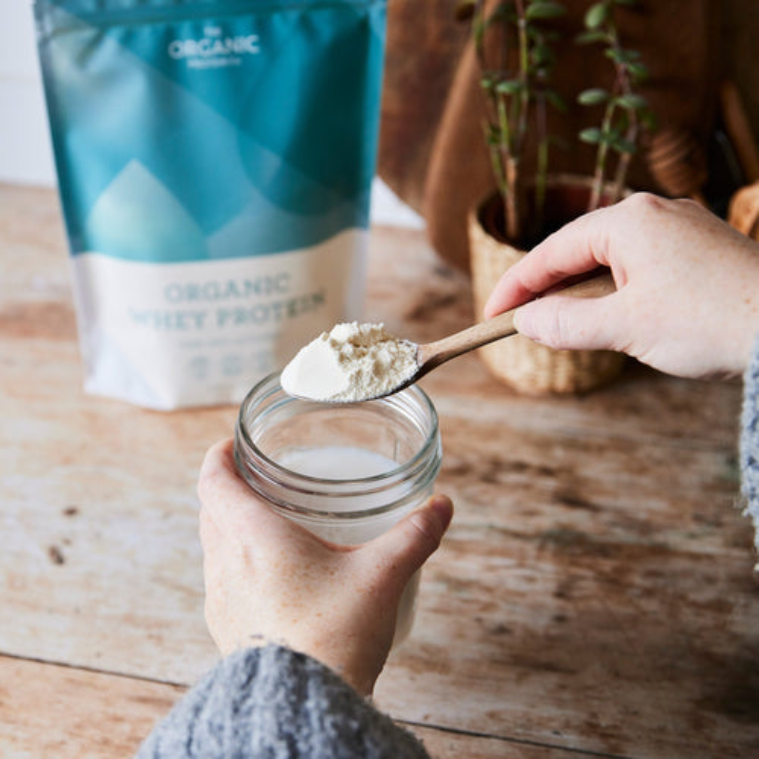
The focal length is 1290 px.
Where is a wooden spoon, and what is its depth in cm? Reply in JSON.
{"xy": [419, 352], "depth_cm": 52.8}
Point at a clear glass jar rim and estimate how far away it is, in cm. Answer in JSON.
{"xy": [331, 485], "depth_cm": 51.0}
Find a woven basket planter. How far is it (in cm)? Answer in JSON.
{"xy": [518, 348], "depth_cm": 72.5}
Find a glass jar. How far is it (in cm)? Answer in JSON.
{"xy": [342, 463], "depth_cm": 57.1}
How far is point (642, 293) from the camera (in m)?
0.490
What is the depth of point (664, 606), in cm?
61.0
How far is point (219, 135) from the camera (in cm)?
65.7
